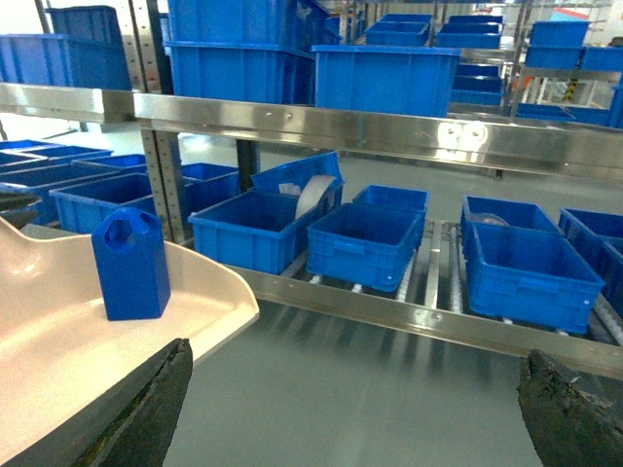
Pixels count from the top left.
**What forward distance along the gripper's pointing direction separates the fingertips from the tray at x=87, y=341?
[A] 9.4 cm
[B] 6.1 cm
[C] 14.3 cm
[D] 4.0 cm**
C

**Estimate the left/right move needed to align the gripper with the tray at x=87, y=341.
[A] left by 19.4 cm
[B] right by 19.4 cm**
A

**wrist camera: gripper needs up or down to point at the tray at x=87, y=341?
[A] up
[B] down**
B

